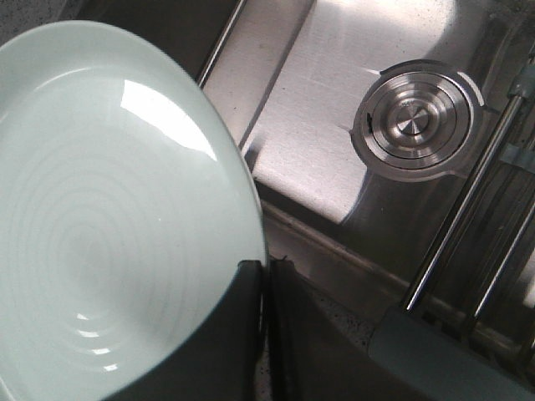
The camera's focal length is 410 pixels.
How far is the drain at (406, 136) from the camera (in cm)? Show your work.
Physical size ≈ 13.4 cm
Endpoints: (388, 176), (441, 65)
Size in pixels = √((441 - 388)² + (176 - 65)²) = 123 px
Depth = focal length · physical size / size in pixels = 410 · 13.4 / 123 = 44.7 cm
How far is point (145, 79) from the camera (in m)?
0.155
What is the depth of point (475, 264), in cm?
40.6
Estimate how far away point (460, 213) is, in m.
0.288
